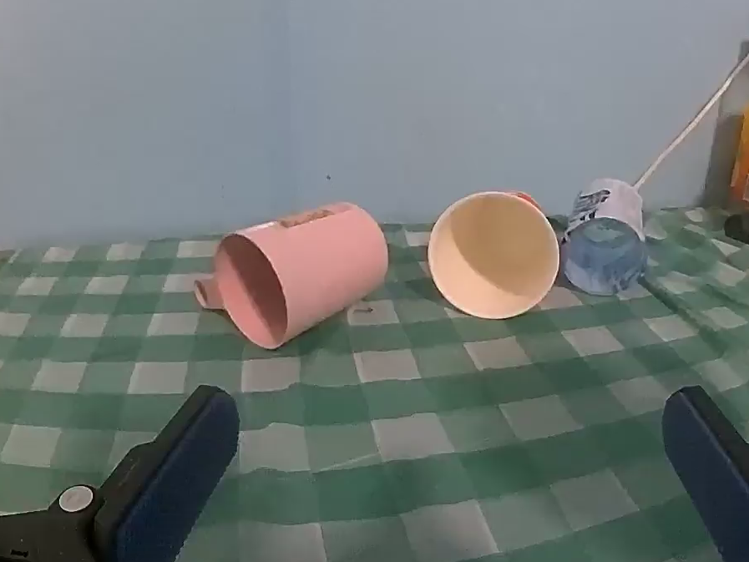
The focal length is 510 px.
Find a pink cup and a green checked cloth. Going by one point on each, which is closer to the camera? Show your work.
Pink cup: pixel (285, 273), depth ≈ 26.7 cm
Green checked cloth: pixel (448, 537), depth ≈ 18.5 cm
Compare the depths: 18.5 < 26.7
Closer to the camera: green checked cloth
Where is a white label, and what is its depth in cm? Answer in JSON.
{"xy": [606, 198], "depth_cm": 39.6}
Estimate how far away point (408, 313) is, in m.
0.345
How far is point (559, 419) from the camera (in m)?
0.258
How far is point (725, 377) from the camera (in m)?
0.292
